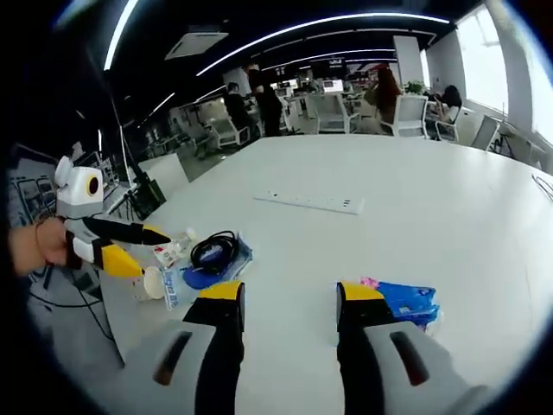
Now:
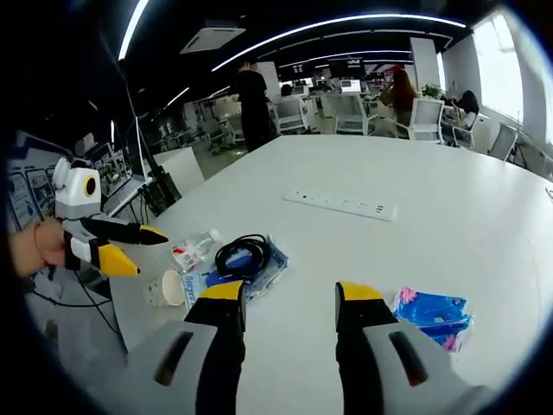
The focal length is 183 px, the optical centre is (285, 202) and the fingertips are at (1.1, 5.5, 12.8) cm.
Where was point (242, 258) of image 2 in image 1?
[214, 254]
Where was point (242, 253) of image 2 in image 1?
[215, 249]
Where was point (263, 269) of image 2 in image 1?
[232, 262]
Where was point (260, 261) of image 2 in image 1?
[229, 255]
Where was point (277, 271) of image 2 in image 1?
[243, 263]
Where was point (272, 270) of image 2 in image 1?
[239, 262]
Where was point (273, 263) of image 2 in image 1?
[241, 256]
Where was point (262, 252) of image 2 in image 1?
[231, 247]
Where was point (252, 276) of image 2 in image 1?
[221, 268]
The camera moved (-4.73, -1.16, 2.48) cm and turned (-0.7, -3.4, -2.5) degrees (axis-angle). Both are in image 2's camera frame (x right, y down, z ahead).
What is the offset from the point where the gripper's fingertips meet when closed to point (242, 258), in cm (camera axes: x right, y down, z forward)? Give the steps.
Same point in image 1: (214, 254)
Lens distortion: too large to triangulate
Depth ≈ 34.1 cm
Right of the camera ≈ -8.6 cm
Down from the camera ≈ 11.2 cm
From the fingertips = (right, down, depth) - fingertips = (-8.6, 11.2, 34.1) - (1.1, 5.5, 12.8) = (-9.7, 5.7, 21.3) cm
Is that point where the fingertips would close? no
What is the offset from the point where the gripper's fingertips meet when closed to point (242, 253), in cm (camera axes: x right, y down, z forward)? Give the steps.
Same point in image 1: (215, 249)
Lens distortion: too large to triangulate
Depth ≈ 35.7 cm
Right of the camera ≈ -9.0 cm
Down from the camera ≈ 10.6 cm
From the fingertips = (right, down, depth) - fingertips = (-9.0, 10.6, 35.7) - (1.1, 5.5, 12.8) = (-10.1, 5.1, 22.9) cm
Is that point where the fingertips would close? no
